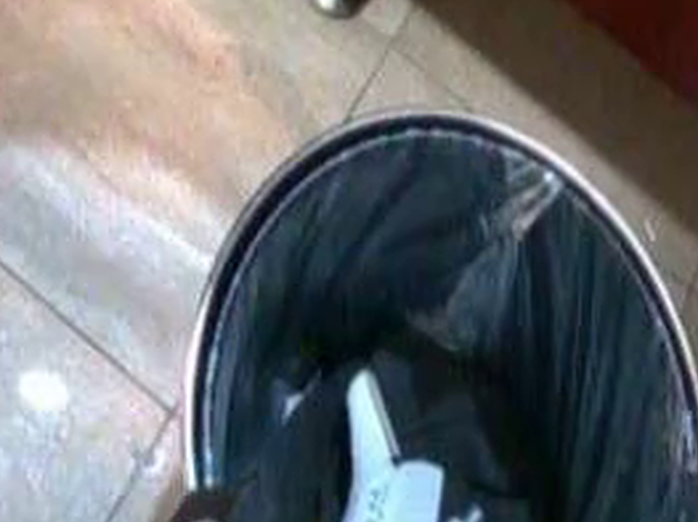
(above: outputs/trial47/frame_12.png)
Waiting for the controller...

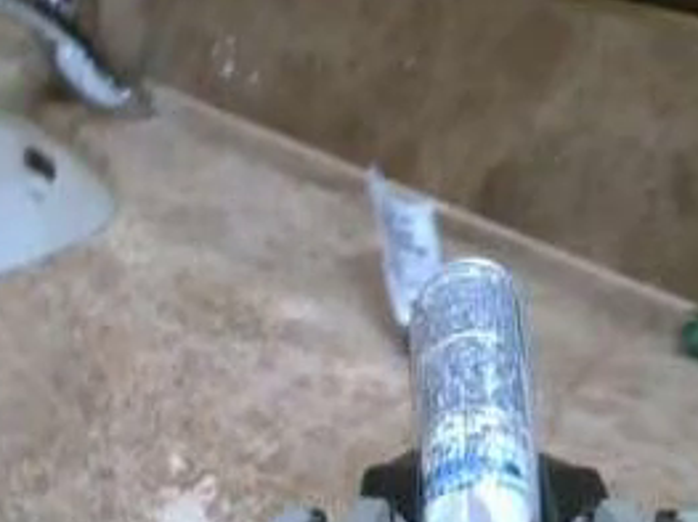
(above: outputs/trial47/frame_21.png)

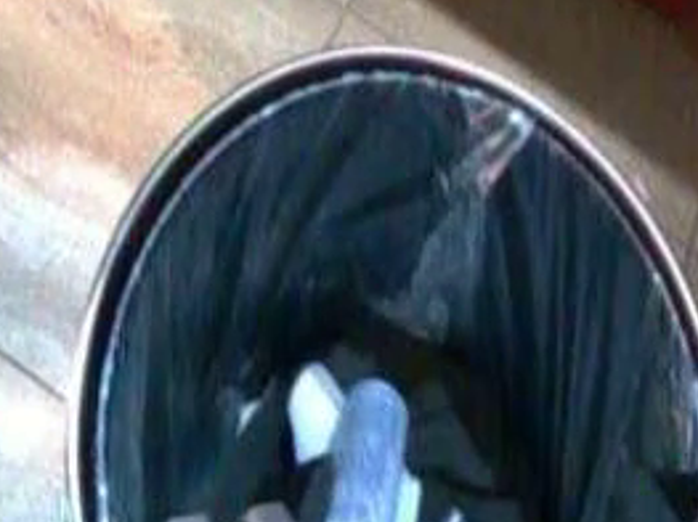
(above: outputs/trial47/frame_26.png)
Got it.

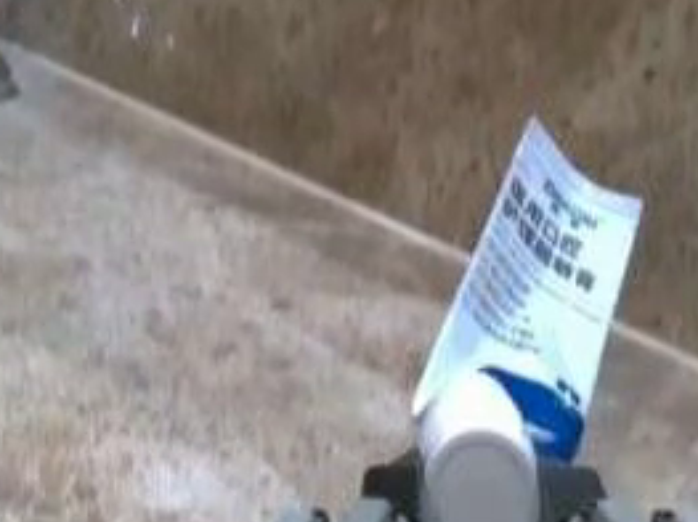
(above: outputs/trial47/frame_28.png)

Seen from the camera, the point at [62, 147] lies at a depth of 47 cm.
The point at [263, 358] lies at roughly 32 cm from the camera.
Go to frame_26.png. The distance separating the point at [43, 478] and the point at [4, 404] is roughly 5 cm.
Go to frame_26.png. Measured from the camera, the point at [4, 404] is 61 cm away.
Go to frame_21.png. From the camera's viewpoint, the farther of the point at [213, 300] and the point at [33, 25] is the point at [33, 25].
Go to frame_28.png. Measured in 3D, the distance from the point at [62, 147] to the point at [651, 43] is 30 cm.
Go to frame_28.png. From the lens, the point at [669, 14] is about 33 cm away.
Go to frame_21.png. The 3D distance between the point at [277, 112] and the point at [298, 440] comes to 37 cm.
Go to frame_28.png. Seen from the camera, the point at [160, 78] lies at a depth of 51 cm.
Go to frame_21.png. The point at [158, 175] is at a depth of 63 cm.
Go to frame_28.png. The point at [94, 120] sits 51 cm from the camera.
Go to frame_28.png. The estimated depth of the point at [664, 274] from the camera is 35 cm.
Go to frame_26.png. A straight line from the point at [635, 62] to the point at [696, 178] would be 9 cm long.
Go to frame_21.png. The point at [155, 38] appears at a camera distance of 79 cm.
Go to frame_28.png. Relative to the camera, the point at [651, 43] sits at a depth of 33 cm.
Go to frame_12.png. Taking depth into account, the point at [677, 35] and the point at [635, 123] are 25 cm apart.
